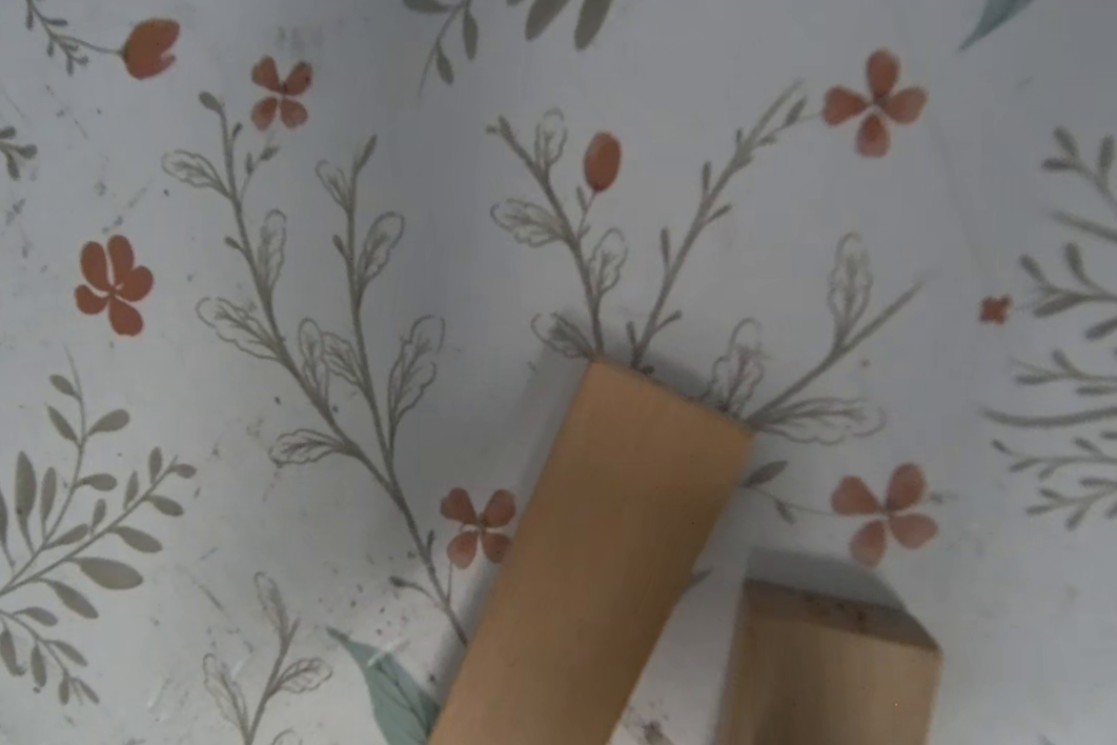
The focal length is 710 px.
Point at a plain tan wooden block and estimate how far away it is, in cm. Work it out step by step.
Pixel: (643, 466)
Opposite edges: (490, 594), (644, 663)
Size in pixels = sqrt((644 - 490)^2 + (663 - 594)^2) = 169 px
True size ≈ 2.4 cm
Depth = focal length * true size / size in pixels = 710 * 2.4 / 169 = 10.1 cm
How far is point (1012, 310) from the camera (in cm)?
9.9
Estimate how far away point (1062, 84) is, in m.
0.095
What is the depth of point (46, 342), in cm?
13.5
